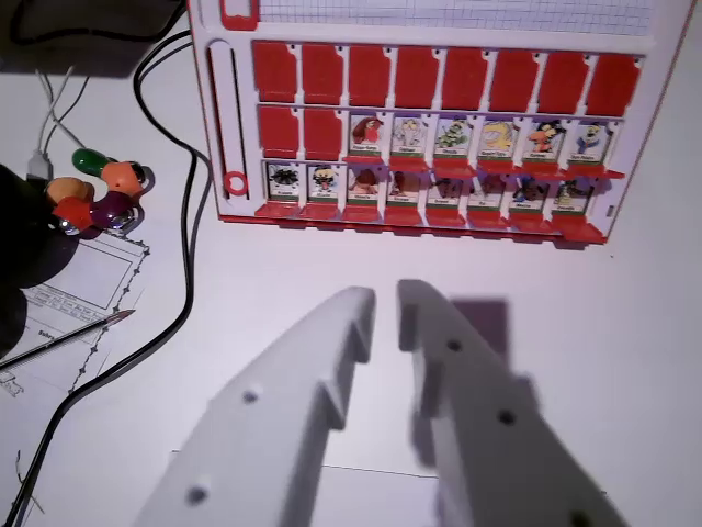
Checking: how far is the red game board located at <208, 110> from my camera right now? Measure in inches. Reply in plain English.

The red game board located at <208, 110> lies at roughly 10.7 inches from the camera.

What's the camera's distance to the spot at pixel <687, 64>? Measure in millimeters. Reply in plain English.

Looking through the camera, the spot at pixel <687, 64> is about 338 millimeters away.

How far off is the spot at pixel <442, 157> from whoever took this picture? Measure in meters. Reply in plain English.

The camera is separated from the spot at pixel <442, 157> by 0.280 meters.

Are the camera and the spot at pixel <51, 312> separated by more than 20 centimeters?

yes

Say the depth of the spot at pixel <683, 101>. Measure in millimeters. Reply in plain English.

The spot at pixel <683, 101> is at a depth of 330 millimeters.

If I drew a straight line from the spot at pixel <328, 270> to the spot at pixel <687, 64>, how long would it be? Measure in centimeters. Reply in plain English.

The spot at pixel <328, 270> and the spot at pixel <687, 64> sit about 37.3 centimeters from each other.

